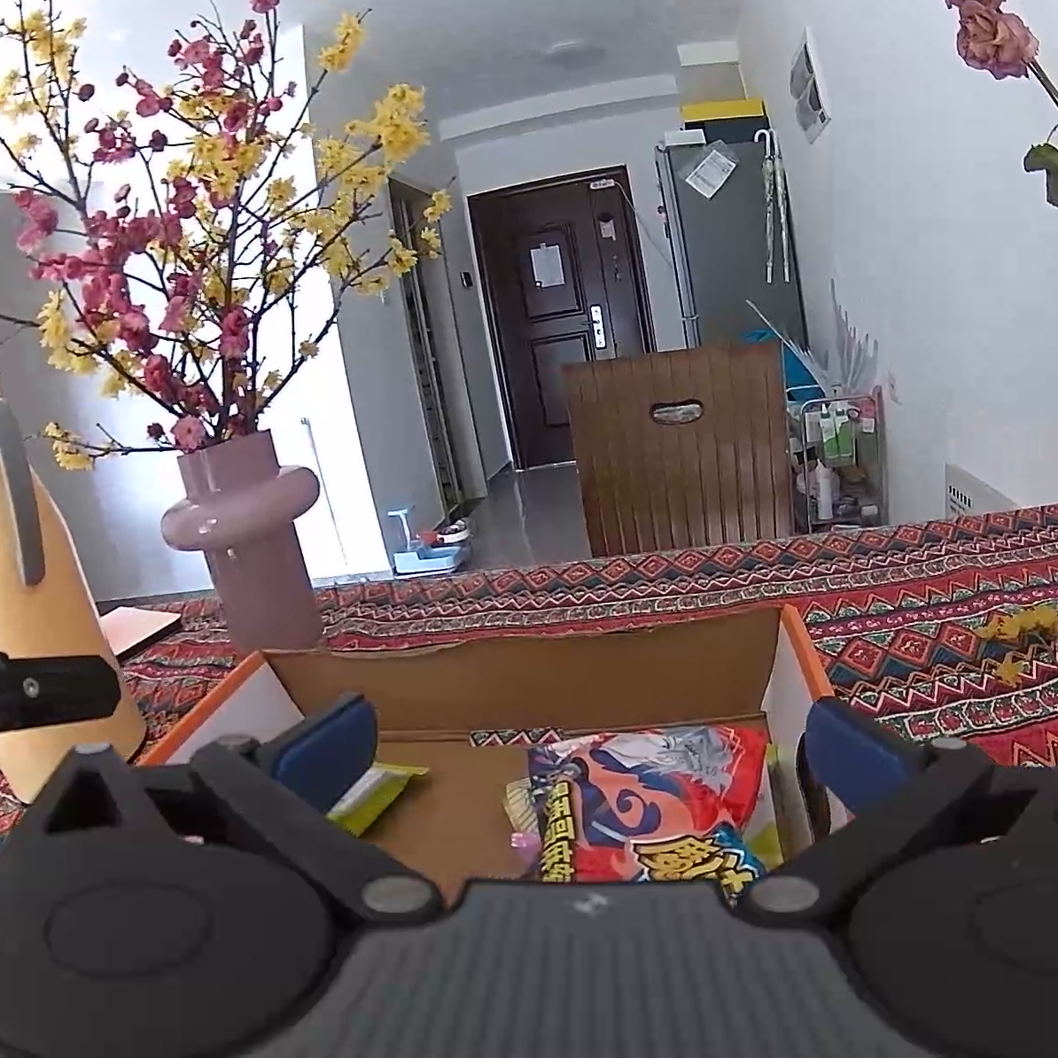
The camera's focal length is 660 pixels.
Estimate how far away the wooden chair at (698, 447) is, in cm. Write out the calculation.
Physical size: about 37.5 cm
Opposite edges: (576, 464), (787, 436)
Apparent size = sqrt((787 - 576)^2 + (464 - 436)^2) = 213 px
Distance from the camera = focal length * physical size / apparent size = 660 * 37.5 / 213 = 116.2 cm
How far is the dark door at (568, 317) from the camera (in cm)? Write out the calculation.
Physical size: about 113.0 cm
Opposite edges: (495, 331), (647, 303)
Apparent size = sqrt((647 - 495)^2 + (331 - 303)^2) = 155 px
Distance from the camera = focal length * physical size / apparent size = 660 * 113.0 / 155 = 481.2 cm
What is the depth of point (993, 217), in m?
0.913
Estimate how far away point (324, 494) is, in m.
2.816
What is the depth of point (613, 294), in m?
4.508
